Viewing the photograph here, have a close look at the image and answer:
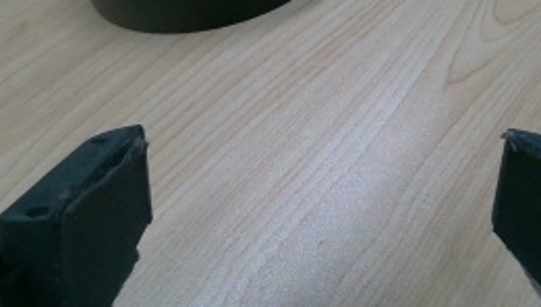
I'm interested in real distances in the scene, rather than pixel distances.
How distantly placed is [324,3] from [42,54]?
0.148 meters

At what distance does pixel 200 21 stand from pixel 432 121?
12.1 centimetres

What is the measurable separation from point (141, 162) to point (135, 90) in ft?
0.395

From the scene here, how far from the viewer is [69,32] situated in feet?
0.798

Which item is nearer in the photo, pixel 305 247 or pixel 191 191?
pixel 305 247

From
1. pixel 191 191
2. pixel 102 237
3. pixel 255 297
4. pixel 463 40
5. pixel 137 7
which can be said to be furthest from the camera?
pixel 137 7

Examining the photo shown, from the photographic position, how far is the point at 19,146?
192 mm

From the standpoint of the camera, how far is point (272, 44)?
20.8 cm

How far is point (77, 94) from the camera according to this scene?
20.8cm

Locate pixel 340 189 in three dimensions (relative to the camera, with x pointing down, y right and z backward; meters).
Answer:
(0.012, 0.024, -0.153)

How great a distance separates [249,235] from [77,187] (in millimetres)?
82

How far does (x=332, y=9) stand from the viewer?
0.716 feet

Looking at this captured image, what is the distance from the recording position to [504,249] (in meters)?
0.130

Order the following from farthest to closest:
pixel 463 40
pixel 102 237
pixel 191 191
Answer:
pixel 463 40 → pixel 191 191 → pixel 102 237

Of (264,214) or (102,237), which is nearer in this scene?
(102,237)

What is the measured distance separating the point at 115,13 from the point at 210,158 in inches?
4.41

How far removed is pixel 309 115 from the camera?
0.578 ft

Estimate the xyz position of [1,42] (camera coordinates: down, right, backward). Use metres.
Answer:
(-0.062, -0.149, -0.247)

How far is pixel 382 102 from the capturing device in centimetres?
17.4

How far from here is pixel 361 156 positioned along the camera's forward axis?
160mm

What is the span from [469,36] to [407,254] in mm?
107

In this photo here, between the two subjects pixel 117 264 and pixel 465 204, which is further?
pixel 465 204

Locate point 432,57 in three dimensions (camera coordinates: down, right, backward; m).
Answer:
(-0.041, 0.068, -0.186)
